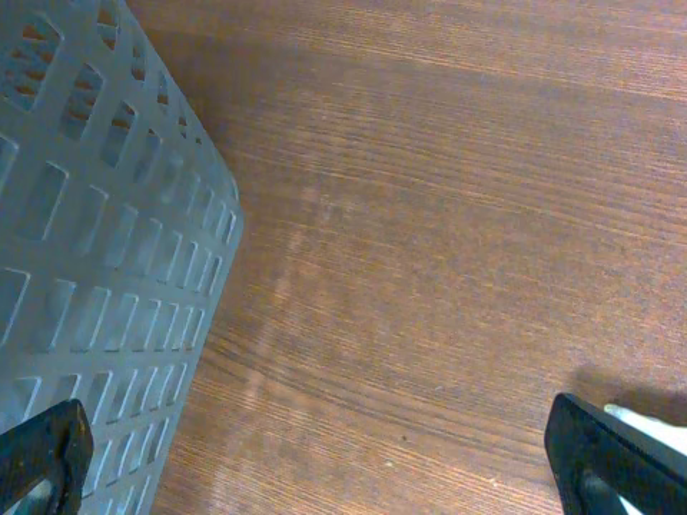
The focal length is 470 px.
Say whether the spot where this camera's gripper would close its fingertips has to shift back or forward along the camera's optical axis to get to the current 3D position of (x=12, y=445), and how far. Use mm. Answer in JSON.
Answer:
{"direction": "back", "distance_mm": 25}

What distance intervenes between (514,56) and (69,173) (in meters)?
0.331

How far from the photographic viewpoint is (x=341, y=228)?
356 millimetres

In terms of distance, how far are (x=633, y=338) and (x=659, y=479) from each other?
0.278m

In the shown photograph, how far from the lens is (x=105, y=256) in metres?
0.191

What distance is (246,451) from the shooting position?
12.99 inches

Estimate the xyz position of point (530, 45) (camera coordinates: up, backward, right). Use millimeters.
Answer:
(164, -362, 143)

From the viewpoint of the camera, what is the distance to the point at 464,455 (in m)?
0.306

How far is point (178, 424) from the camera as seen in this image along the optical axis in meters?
0.342

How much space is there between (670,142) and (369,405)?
27.6 cm

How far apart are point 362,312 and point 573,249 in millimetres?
151

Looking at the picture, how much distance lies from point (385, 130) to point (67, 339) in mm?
271

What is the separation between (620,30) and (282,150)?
27.0 cm

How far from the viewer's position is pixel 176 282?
0.273 meters

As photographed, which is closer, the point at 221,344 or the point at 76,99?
the point at 76,99

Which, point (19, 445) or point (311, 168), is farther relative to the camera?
point (311, 168)

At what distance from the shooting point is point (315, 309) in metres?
0.345

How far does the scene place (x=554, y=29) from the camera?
362 millimetres

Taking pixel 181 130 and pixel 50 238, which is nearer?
pixel 50 238

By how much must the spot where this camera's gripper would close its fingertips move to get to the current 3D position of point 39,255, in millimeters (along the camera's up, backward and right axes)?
(35, -56, -97)

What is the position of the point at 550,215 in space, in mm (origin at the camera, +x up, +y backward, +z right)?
(29, -331, 144)

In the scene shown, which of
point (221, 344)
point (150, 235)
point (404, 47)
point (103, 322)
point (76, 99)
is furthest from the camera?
point (404, 47)

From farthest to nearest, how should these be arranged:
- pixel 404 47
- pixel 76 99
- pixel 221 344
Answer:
pixel 404 47 > pixel 221 344 > pixel 76 99

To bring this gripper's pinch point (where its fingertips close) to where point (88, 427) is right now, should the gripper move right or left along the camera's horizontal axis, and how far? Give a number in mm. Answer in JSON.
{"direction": "left", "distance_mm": 49}

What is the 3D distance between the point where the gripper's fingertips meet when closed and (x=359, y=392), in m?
0.240

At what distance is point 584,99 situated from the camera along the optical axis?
34.5cm

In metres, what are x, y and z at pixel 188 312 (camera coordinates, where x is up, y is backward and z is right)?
(-0.036, -0.301, -0.102)
